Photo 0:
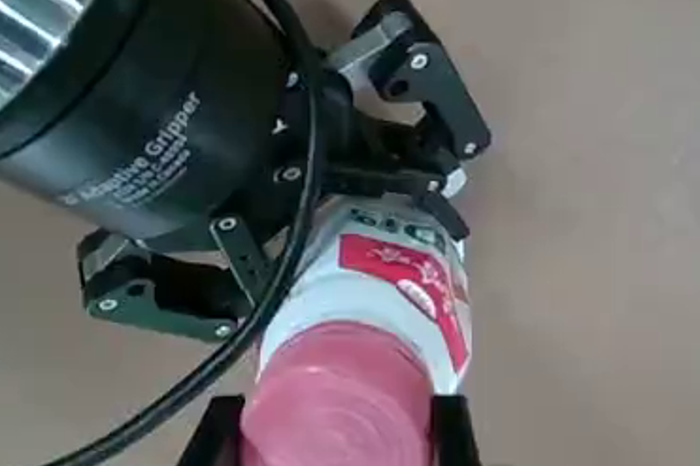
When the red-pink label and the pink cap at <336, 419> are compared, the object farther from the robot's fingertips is the red-pink label.
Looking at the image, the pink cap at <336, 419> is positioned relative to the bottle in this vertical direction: down.
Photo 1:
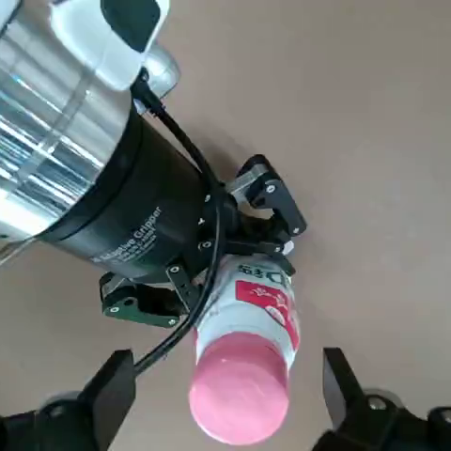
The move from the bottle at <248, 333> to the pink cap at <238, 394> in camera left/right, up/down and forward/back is 0 centimeters left, 2 centimeters down and 2 centimeters back.
